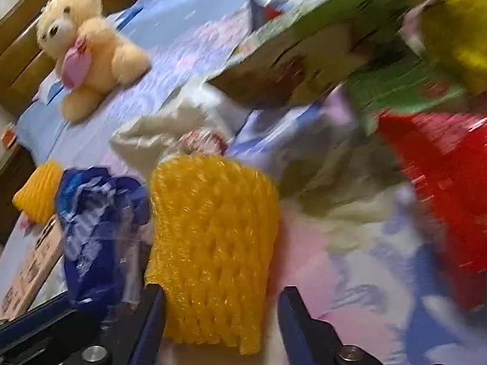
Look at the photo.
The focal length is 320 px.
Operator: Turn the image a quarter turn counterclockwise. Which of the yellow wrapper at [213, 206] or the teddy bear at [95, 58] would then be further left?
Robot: The teddy bear.
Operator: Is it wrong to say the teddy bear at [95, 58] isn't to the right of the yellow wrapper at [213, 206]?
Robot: No.
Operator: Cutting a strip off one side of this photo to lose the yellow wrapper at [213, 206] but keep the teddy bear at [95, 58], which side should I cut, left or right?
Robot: Right.
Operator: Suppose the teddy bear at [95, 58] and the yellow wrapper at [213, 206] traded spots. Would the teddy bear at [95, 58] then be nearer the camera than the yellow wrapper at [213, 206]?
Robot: Yes.
